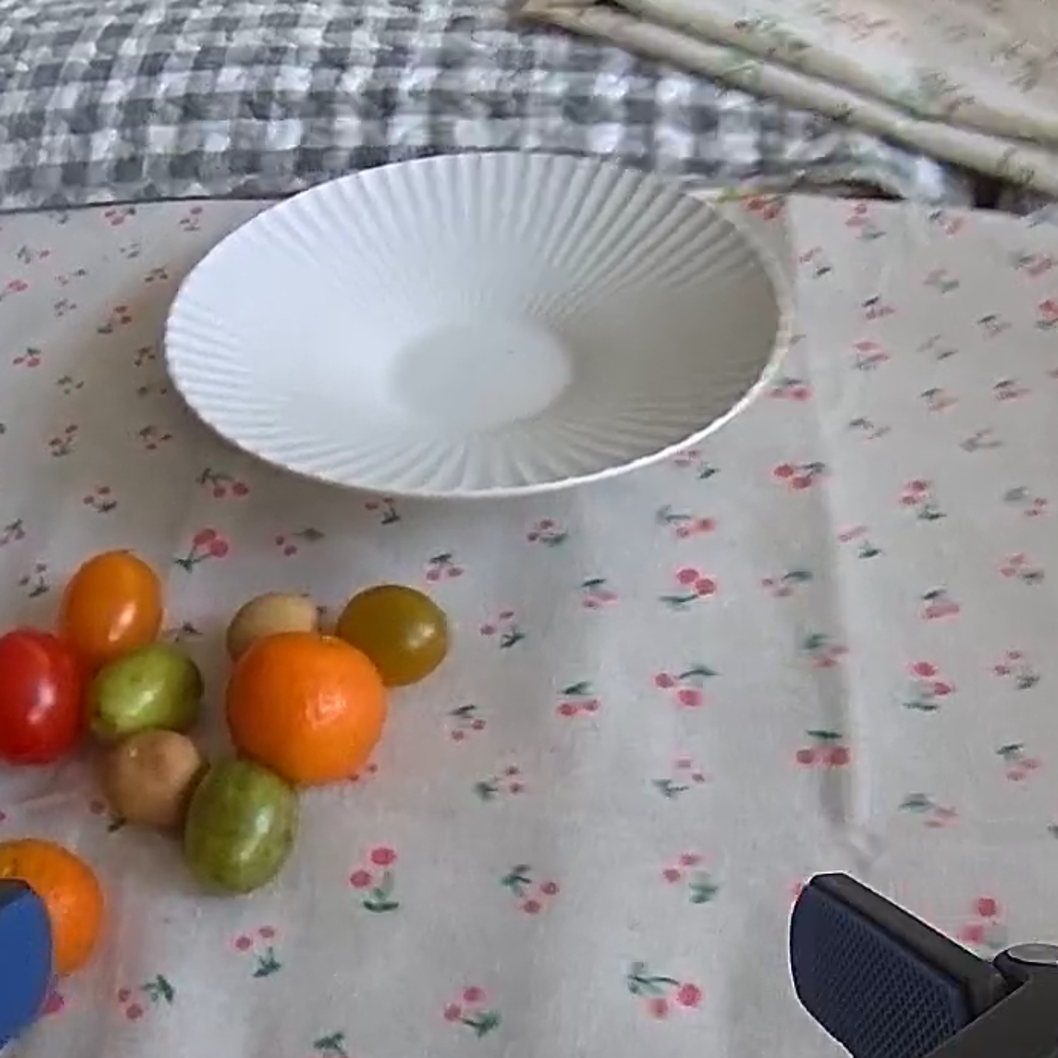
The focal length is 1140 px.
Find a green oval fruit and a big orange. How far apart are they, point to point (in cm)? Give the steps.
Green oval fruit: at (240, 822), depth ≈ 27.0 cm
Big orange: at (308, 705), depth ≈ 28.2 cm
Offset across the image ≈ 3.2 cm
Depth offset = 28.2 - 27.0 = 1.2 cm
Total distance = √(offset across the image² + depth offset²) = √(3.2² + 1.2²) = 3.4 cm
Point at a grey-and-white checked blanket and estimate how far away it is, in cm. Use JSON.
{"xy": [206, 37], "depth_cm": 53.4}
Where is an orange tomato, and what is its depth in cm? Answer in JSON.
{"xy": [80, 891], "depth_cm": 26.3}
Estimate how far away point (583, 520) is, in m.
0.359
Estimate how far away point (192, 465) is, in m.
0.388
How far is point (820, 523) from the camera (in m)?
0.349
